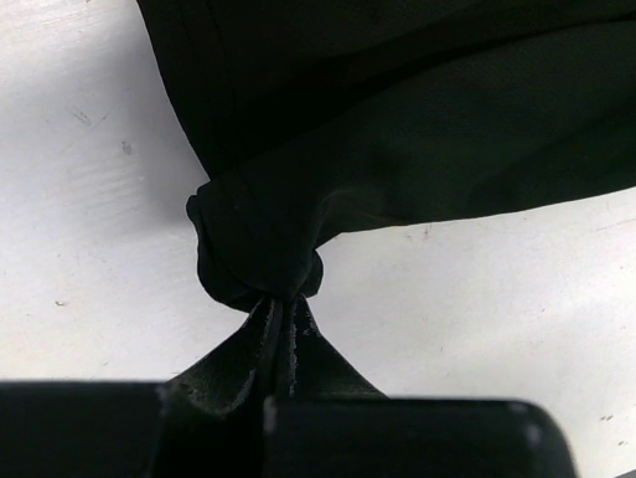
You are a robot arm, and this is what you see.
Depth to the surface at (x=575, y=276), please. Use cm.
23.4
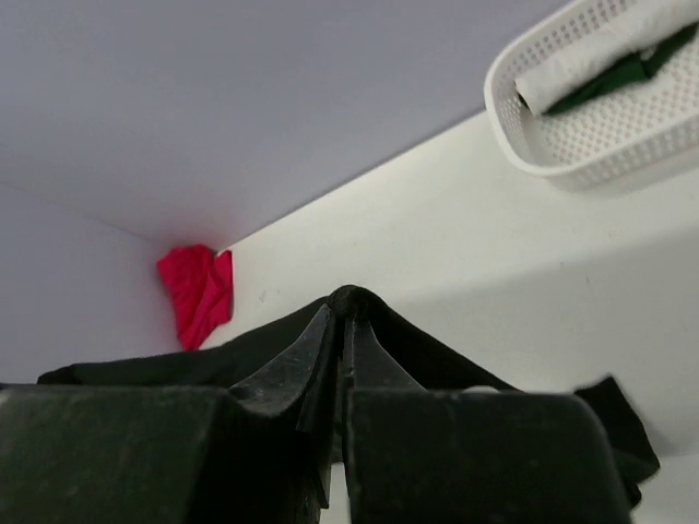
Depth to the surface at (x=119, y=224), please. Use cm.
94.7
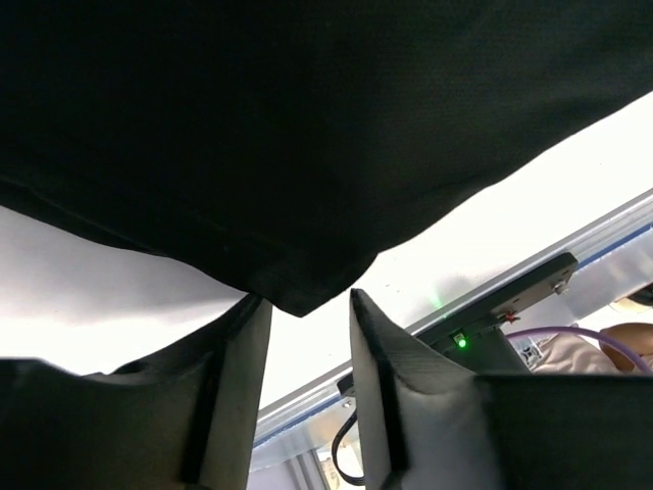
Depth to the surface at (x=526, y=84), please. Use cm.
11.0
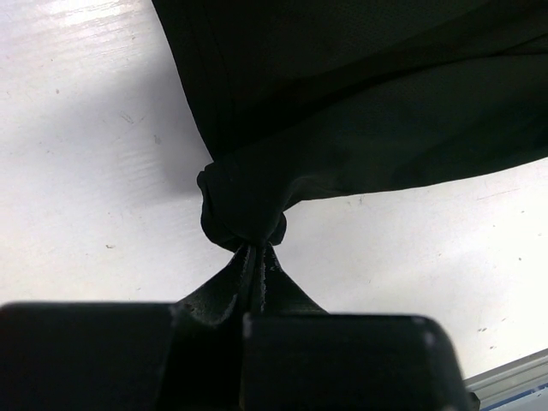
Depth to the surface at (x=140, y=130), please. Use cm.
15.0
